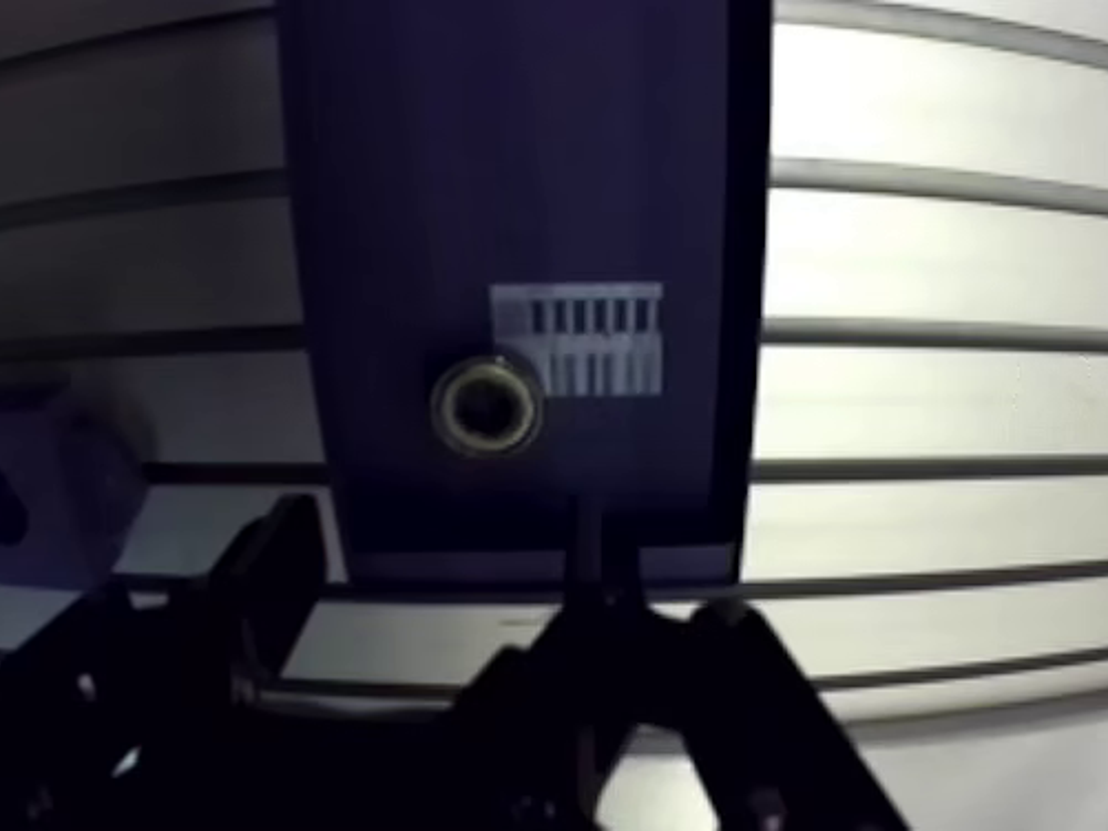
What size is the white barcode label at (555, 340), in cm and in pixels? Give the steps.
Actual size ≈ 5.0 cm
Edge pixels: (496, 340), (662, 340)
Size in pixels = 662 − 496 = 166 px
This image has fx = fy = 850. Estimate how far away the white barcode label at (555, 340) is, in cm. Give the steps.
Depth = focal length × actual size ÷ size in pixels = 850 × 5.0 ÷ 166 = 25.6 cm
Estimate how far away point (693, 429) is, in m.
0.266
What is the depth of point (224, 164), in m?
0.230
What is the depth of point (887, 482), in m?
0.286
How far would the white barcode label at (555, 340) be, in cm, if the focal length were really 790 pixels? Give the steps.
Depth = focal length × actual size ÷ size in pixels = 790 × 5.0 ÷ 166 = 23.8 cm
